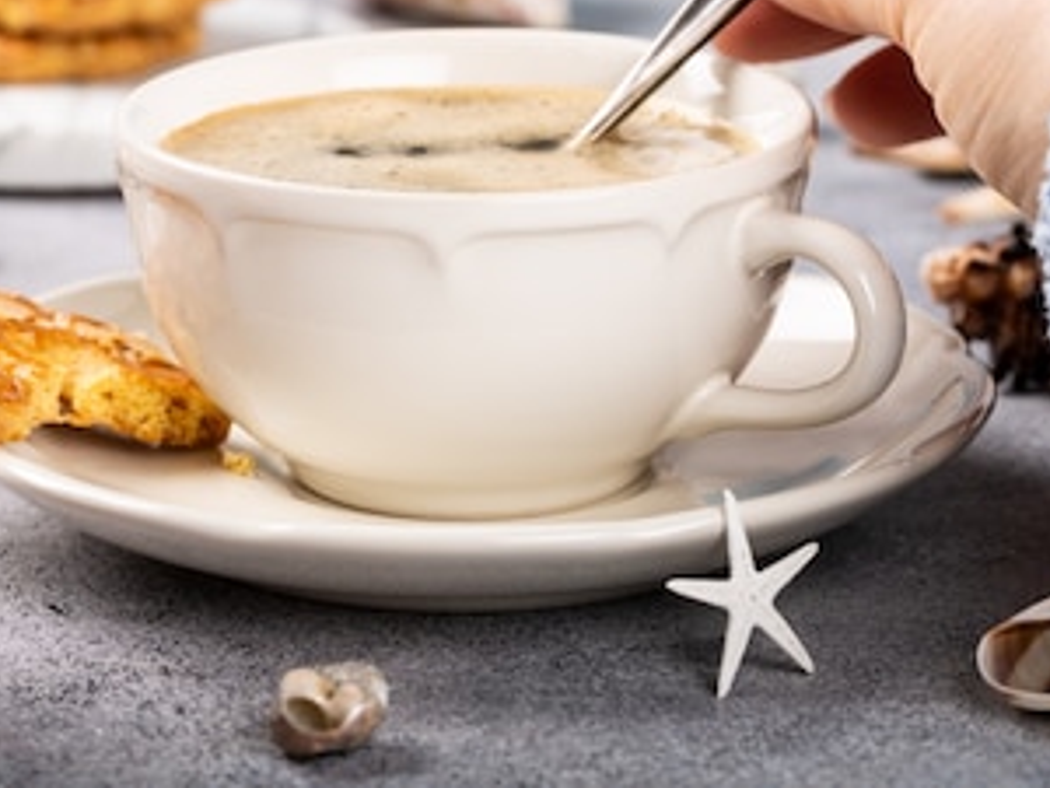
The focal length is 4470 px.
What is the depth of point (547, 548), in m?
0.643
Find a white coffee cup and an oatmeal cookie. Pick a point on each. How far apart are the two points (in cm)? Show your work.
White coffee cup: at (488, 281), depth ~ 65.4 cm
Oatmeal cookie: at (40, 372), depth ~ 68.3 cm
Difference across the image ~ 6.9 cm
Depth difference = 68.3 - 65.4 = 2.9 cm
Straight-line distance = sqrt(difference across the image**2 + depth difference**2) = sqrt(6.9**2 + 2.9**2) = 7.5 cm
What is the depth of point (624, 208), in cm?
65.2
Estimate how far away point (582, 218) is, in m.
0.651
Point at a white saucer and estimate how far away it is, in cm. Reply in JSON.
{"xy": [519, 548], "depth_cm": 64.4}
